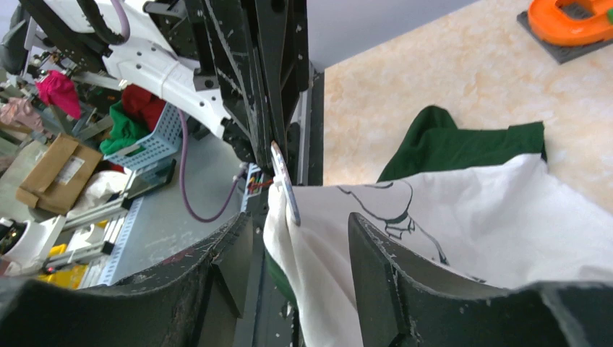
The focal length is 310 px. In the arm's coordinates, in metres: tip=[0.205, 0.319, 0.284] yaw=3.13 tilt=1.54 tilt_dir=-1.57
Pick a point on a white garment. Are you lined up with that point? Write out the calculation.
White garment: pixel (517, 231)
Spot straight below the gripper: (416, 331)
Error right in the picture ≈ 0.129 m
Error up in the picture ≈ 0.085 m
Picture right, in the arm's axes = (cos(yaw), sin(yaw)) = (cos(3.13), sin(3.13)) = (-1.000, 0.012)
Picture up, in the arm's axes = (-sin(yaw), cos(yaw)) = (-0.012, -1.000)
Move = error right · picture right + error up · picture up = 0.129 · (-1.000, 0.012) + 0.085 · (-0.012, -1.000) = (-0.130, -0.083) m
Goal = tip + move = (0.205, 0.319) + (-0.130, -0.083) = (0.075, 0.236) m
Distance to move = √((-0.130)² + (-0.083)²) = 0.154 m
Lined up (within 0.02 m)? 0.154 ≥ 0.02, so no
